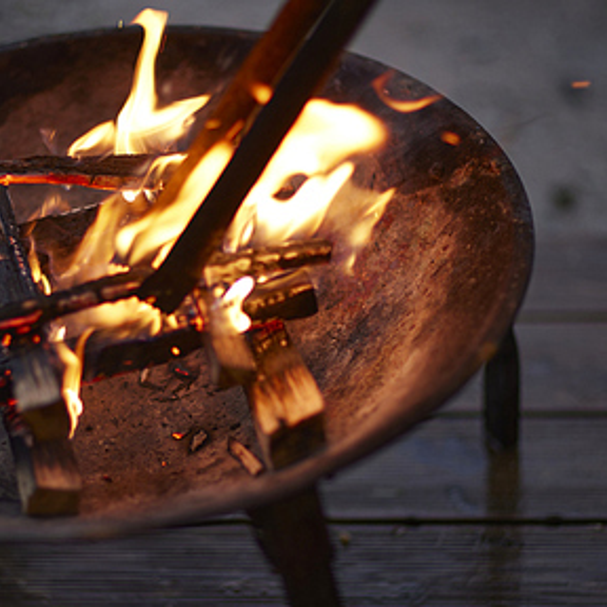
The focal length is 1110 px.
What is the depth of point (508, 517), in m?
0.912
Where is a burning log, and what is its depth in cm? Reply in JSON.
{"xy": [70, 304], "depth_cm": 68.2}
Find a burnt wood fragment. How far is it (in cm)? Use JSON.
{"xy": [102, 361], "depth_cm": 69.4}
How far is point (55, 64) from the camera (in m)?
0.882
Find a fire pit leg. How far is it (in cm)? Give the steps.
Position in the image: (502, 397)
Opposite edges: (500, 449), (511, 327)
Apparent span = √((511 - 500)² + (449 - 327)²) = 122 px
Actual span ≈ 10.2 cm
Depth = focal length · actual span / apparent span = 1110 · 10.2 / 122 = 92.8 cm
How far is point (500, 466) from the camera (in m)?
0.955
